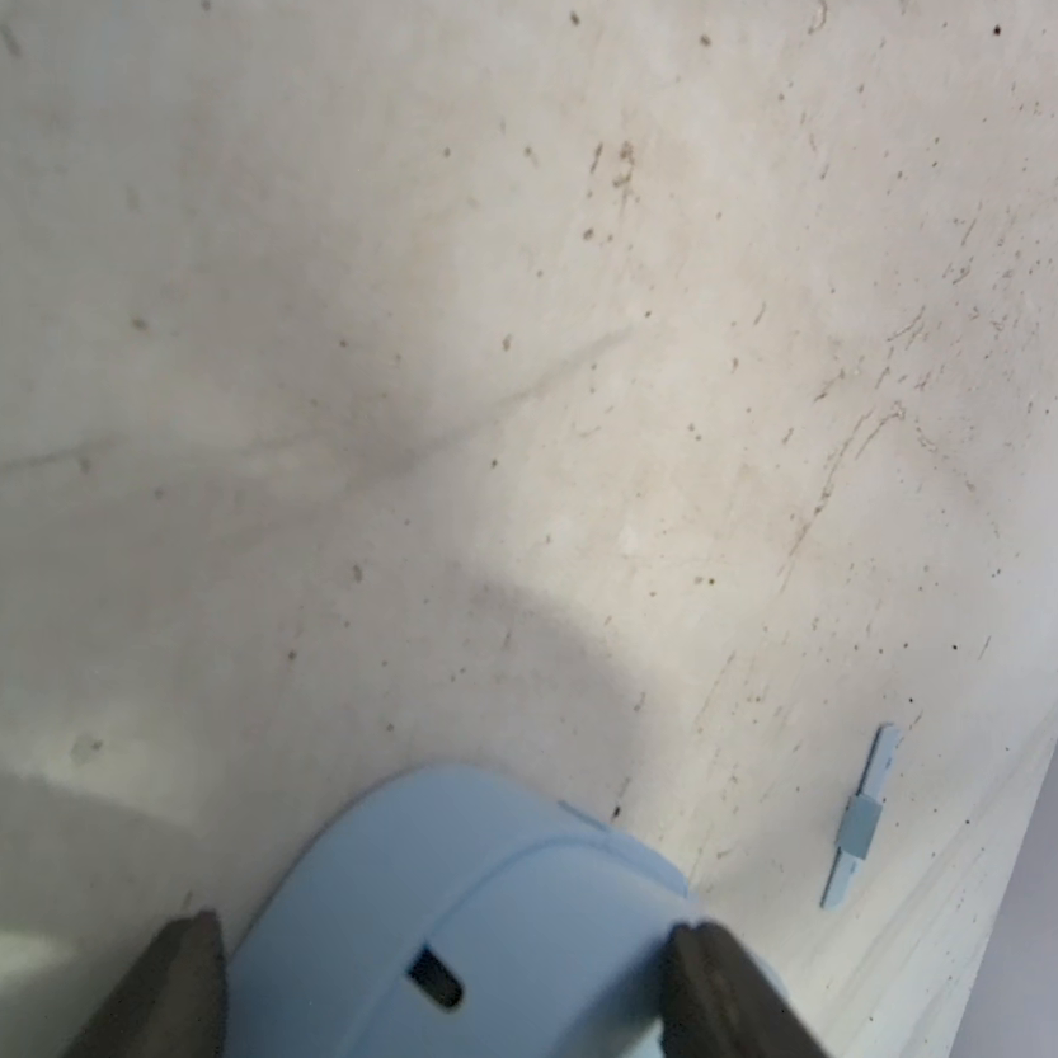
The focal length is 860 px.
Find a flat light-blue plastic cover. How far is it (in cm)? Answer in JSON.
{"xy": [860, 818], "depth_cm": 26.0}
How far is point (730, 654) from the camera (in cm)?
17.7
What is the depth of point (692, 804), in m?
0.182
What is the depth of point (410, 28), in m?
0.088
